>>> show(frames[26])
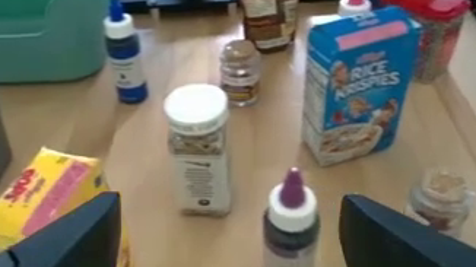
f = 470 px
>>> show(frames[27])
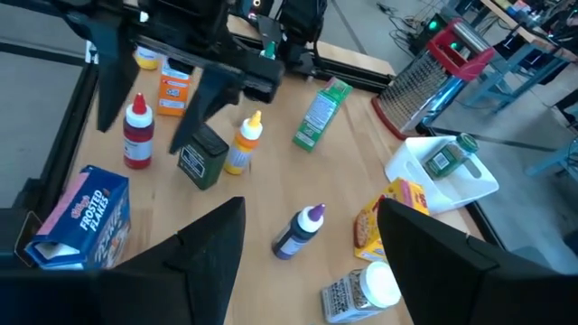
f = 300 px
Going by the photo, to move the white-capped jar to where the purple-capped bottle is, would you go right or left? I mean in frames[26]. right
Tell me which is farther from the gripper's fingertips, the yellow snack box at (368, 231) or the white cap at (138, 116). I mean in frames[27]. yellow snack box
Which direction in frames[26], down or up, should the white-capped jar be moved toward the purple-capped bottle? down
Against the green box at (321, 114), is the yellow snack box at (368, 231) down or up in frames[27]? down
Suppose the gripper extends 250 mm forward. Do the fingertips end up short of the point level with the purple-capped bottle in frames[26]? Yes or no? no
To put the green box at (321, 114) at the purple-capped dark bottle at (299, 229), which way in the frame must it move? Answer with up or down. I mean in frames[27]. down
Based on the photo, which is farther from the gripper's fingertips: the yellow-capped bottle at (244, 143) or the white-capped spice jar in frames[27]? yellow-capped bottle
